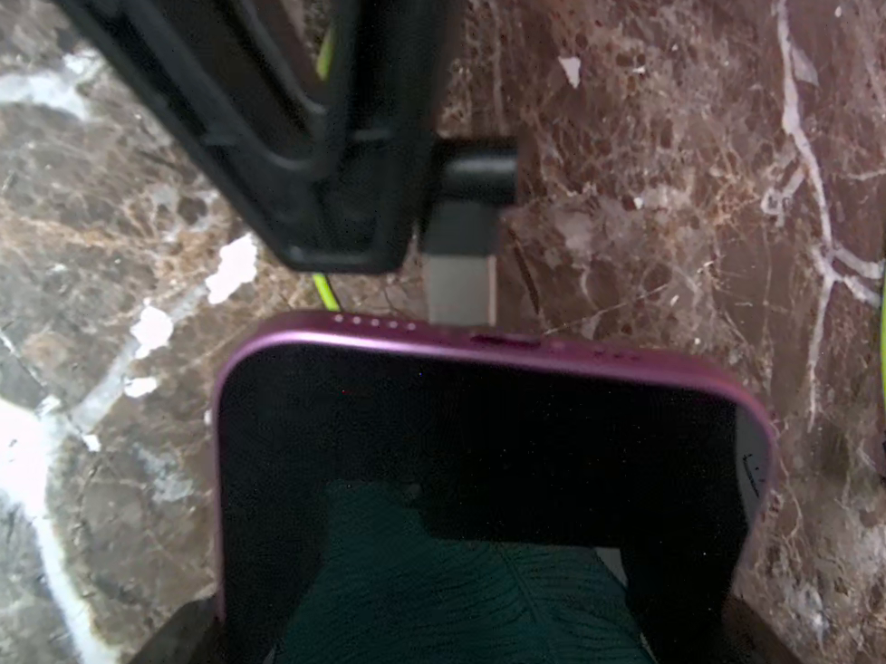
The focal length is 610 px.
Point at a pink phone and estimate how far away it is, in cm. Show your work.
Pixel: (493, 500)
Opposite edges: (220, 562), (736, 562)
Apparent size = 736 − 220 = 516 px
Real size ≈ 6.9 cm
Distance = focal length × real size / apparent size = 610 × 6.9 / 516 = 8.2 cm
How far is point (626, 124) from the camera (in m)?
0.169
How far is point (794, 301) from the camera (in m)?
0.188
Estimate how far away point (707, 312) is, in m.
0.177
